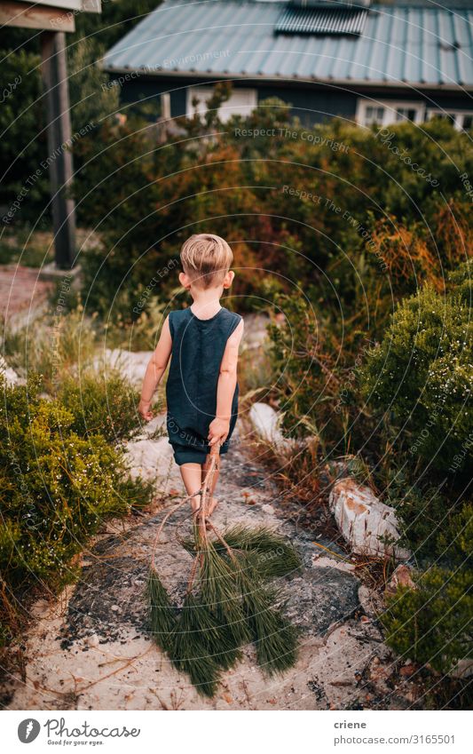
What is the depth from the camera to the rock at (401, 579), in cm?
285.4
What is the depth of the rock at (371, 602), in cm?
287.7
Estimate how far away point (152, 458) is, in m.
4.11
